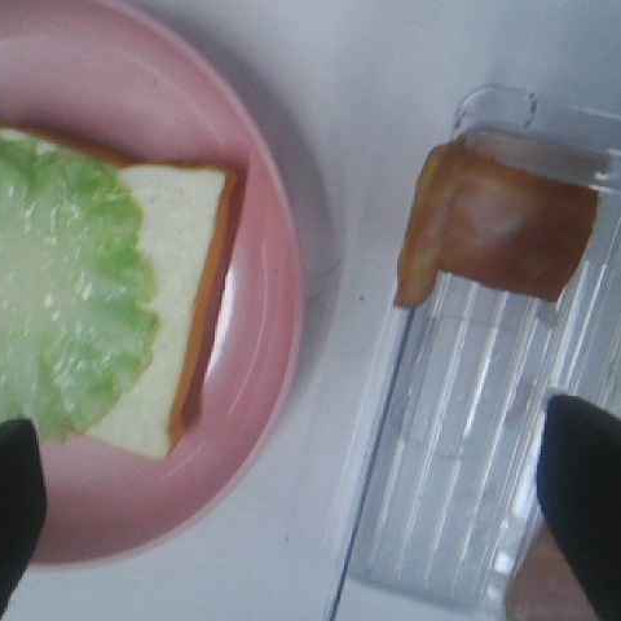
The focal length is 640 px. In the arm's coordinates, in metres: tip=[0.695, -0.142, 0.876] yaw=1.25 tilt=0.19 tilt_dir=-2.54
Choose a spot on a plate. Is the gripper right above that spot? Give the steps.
Plate: pixel (89, 70)
Going straight down, the gripper lands at: (325, 281)
Error right in the picture ≈ -0.090 m
Error up in the picture ≈ 0.079 m
Picture right, in the arm's axes = (cos(yaw), sin(yaw)) = (cos(1.25), sin(1.25)) = (0.315, 0.949)
Picture up, in the arm's axes = (-sin(yaw), cos(yaw)) = (-0.949, 0.315)
Move = error right · picture right + error up · picture up = -0.090 · (0.315, 0.949) + 0.079 · (-0.949, 0.315) = (-0.103, -0.061) m
Goal = tip + move = (0.695, -0.142) + (-0.103, -0.061) = (0.592, -0.203) m
Length of the move = √((-0.103)² + (-0.061)²) = 0.120 m
Lined up (within 0.02 m)? 0.120 ≥ 0.02, so no
